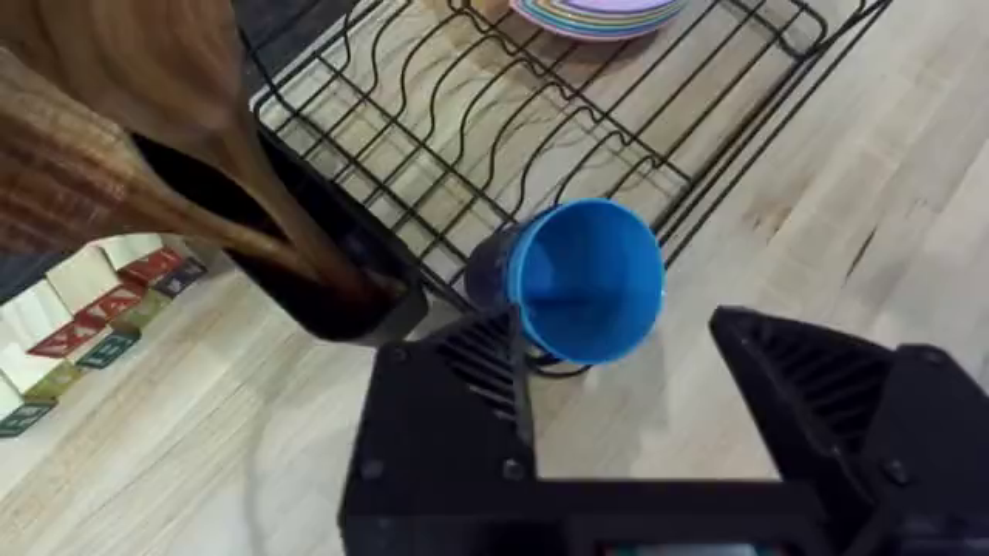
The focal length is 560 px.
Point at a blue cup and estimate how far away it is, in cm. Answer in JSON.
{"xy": [572, 264], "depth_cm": 34.0}
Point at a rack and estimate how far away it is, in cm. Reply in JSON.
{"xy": [472, 118], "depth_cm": 42.2}
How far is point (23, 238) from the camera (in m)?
0.207
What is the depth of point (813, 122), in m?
0.444
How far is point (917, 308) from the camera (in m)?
0.409
